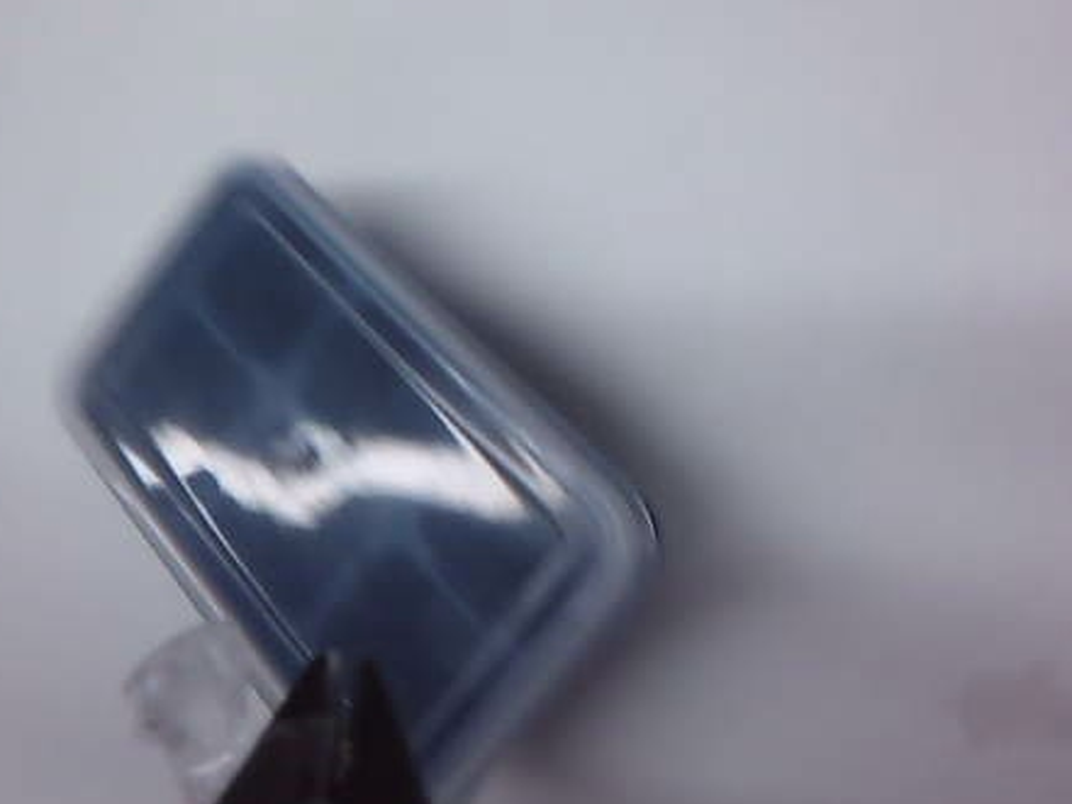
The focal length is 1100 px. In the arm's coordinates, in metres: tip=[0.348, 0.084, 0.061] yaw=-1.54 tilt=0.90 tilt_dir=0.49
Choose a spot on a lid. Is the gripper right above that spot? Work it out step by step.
Lid: at (347, 473)
Spot straight below the gripper: (715, 602)
Error right in the picture ≈ -0.053 m
Error up in the picture ≈ 0.020 m
Picture right, in the arm's axes = (cos(yaw), sin(yaw)) = (cos(-1.54), sin(-1.54)) = (0.031, -1.000)
Picture up, in the arm's axes = (-sin(yaw), cos(yaw)) = (1.000, 0.031)
Move = error right × picture right + error up × picture up = -0.053 × (0.031, -1.000) + 0.020 × (1.000, 0.031) = (0.018, 0.054) m
Target = tip + move = (0.348, 0.084) + (0.018, 0.054) = (0.366, 0.138) m
Distance to move = √(0.018² + 0.054²) = 0.057 m
Lined up (within 0.02 m)? 0.057 ≥ 0.02, so no
